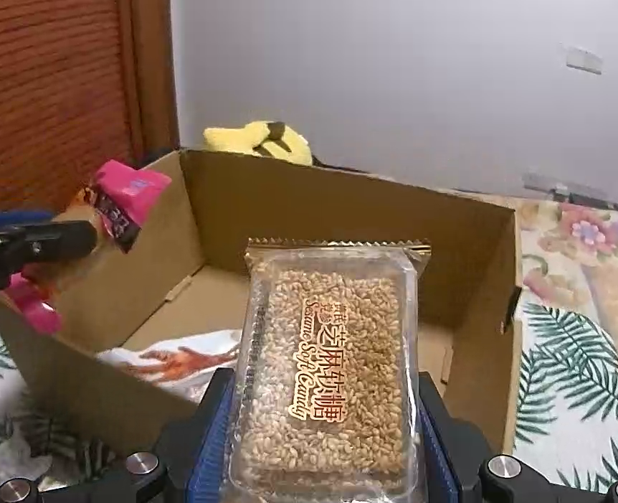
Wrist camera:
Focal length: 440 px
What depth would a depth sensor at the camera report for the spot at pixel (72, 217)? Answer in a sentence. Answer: It's 21.6 cm away.
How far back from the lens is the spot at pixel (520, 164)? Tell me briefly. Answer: Looks like 185.6 cm.
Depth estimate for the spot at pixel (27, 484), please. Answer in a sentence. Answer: That's 6.5 cm.
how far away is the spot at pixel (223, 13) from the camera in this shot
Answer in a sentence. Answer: The camera is 190.8 cm from the spot at pixel (223, 13).
